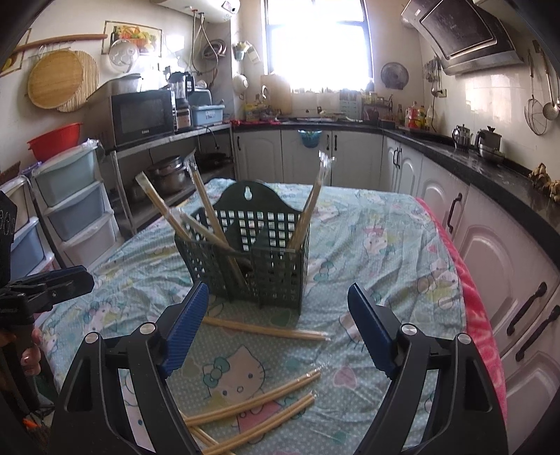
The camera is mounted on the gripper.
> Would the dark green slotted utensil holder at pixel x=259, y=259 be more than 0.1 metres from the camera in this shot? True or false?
True
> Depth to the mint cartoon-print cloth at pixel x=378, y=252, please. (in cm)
I'd say 38.5 centimetres.
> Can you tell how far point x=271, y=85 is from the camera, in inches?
Maybe 73.5 inches.
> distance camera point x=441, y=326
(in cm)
Maybe 22.2 centimetres.
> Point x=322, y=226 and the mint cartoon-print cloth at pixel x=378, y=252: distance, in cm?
Approximately 14.3 centimetres.
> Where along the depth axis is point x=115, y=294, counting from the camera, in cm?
Point x=115, y=294 sits about 31.2 centimetres away.
